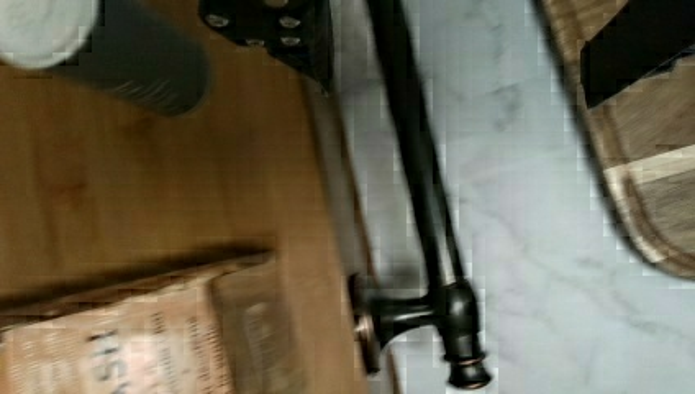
How far back from the lens is the point at column 410, row 117?
Answer:
27.2cm
What's the distance from my viewpoint to the point at column 489, row 43?
Answer:
34.8cm
Order the point at column 159, row 361 and the point at column 297, row 207 by distance to the camera: which is closest?
Answer:
the point at column 159, row 361
